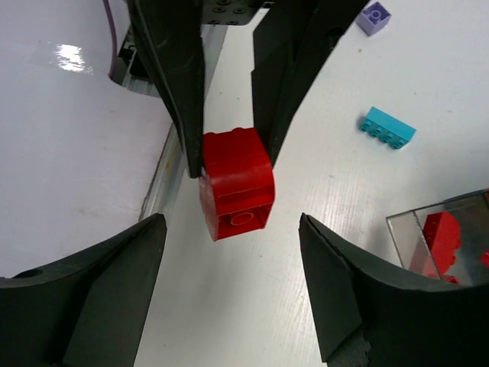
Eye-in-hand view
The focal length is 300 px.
Measured against the small red lego near [237, 185], the lilac brick near [374, 18] falls to the right in the image.
the on-screen vertical direction for getting the lilac brick near [374, 18] to the small red lego near [237, 185] is down
Pushing the small red lego near [237, 185] to the lilac brick near [374, 18] moves it, in depth from the camera, farther
